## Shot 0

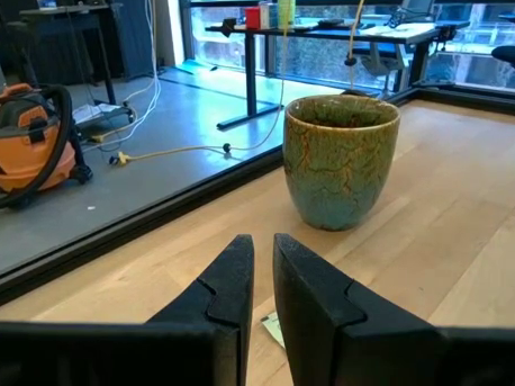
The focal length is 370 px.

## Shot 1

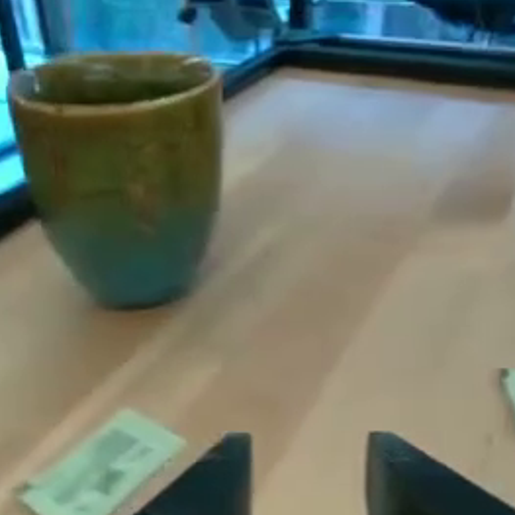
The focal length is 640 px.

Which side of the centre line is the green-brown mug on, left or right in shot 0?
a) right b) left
a
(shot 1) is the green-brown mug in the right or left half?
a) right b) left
b
